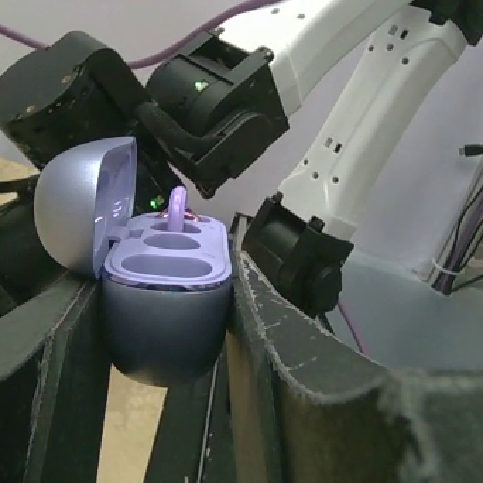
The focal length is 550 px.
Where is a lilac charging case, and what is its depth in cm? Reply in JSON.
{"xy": [165, 278], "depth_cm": 10.8}
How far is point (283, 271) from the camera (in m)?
0.456
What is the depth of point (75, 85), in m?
0.259
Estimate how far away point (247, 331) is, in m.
0.096
